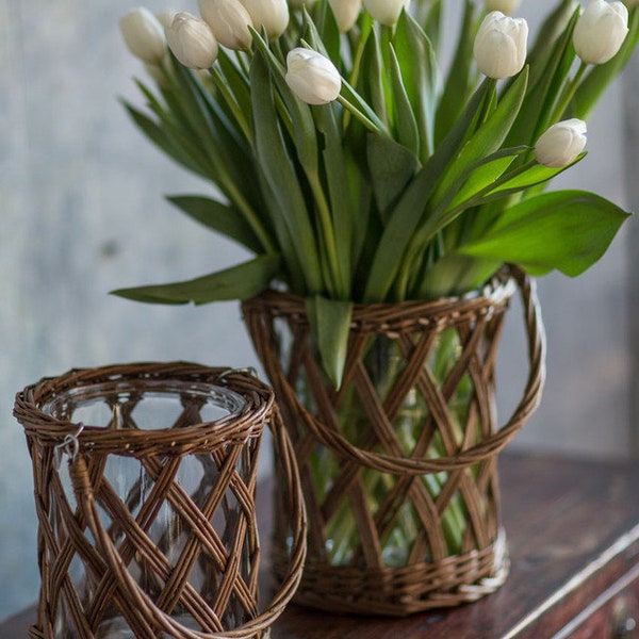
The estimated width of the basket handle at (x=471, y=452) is nineteen centimetres.
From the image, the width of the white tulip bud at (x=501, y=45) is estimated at three centimetres.
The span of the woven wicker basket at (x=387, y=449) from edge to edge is sixteen centimetres.
